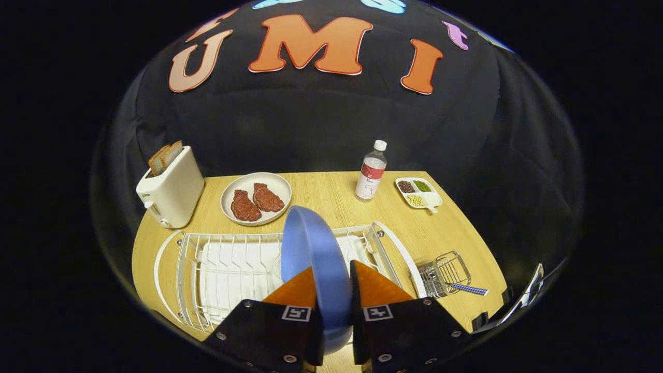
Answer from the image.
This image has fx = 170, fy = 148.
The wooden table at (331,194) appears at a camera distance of 493 millimetres.
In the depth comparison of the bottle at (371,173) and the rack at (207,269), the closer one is the rack.
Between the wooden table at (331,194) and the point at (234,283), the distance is 369 millimetres.
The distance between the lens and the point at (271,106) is 445 millimetres.
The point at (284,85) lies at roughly 399 millimetres from the camera.
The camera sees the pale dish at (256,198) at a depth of 418 millimetres.
